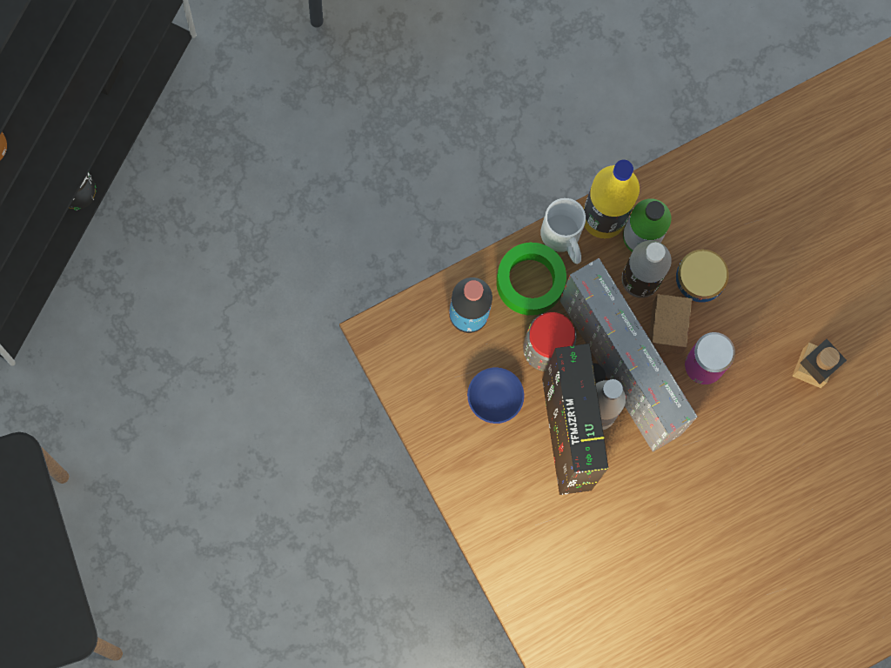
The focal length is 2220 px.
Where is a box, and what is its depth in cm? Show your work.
Location: (626, 355)
Edge pixels: (575, 272), (676, 436)
Size in the image = sqrt((676 - 575)^2 + (436 - 272)^2) = 193 px
Actual size: about 30.5 cm
Distance = focal length * actual size / size in the image = 2220 * 30.5 / 193 = 350.8 cm
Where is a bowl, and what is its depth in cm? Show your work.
Location: (495, 395)
Edge pixels: (475, 375), (515, 415)
Size in the image = sqrt((515 - 475)^2 + (415 - 375)^2) = 57 px
Actual size: about 9.3 cm
Distance = focal length * actual size / size in the image = 2220 * 9.3 / 57 = 362.2 cm
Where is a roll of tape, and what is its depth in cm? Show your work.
Location: (542, 257)
Edge pixels: (519, 313), (542, 244)
Size in the image = sqrt((542 - 519)^2 + (313 - 244)^2) = 73 px
Actual size: about 12.1 cm
Distance = focal length * actual size / size in the image = 2220 * 12.1 / 73 = 368.0 cm
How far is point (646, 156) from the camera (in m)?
4.729
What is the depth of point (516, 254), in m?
3.673
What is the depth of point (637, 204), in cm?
361.5
